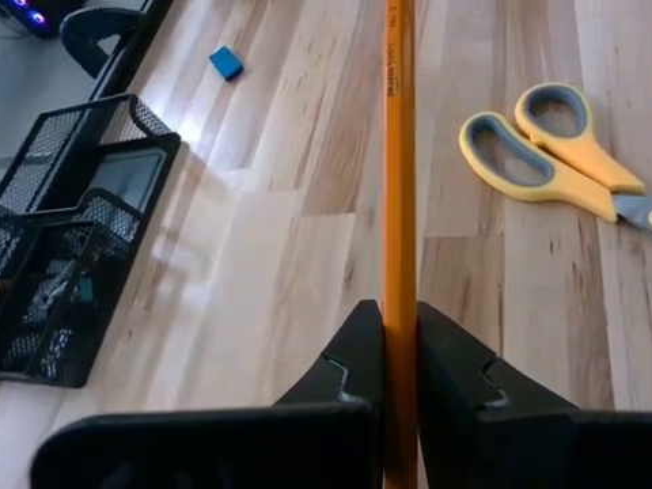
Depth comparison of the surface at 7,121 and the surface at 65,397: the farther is the surface at 7,121.
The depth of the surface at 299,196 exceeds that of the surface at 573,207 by 8.1 cm.
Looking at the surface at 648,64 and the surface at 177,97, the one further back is the surface at 177,97.
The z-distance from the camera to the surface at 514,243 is 21.8 cm.
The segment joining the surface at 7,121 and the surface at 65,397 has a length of 297.3 cm.
